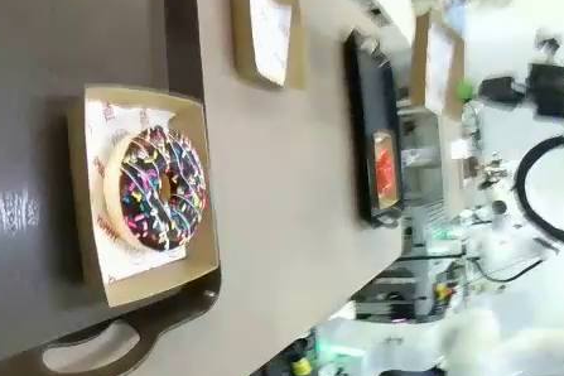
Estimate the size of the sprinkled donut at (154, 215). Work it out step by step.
Physical span ≈ 8.9 cm
Edge pixels: (142, 132), (168, 249)
Span in pixels = √((168 - 142)² + (249 - 132)²) = 120 px
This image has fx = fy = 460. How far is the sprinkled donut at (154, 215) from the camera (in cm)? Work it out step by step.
Distance from the camera = focal length · physical span / span in pixels = 460 · 8.9 / 120 = 34.1 cm
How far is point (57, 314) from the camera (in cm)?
28.0
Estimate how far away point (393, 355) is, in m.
1.028
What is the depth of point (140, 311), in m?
0.351
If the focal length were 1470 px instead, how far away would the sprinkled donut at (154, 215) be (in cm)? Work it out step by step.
Distance from the camera = focal length · physical span / span in pixels = 1470 · 8.9 / 120 = 109.0 cm
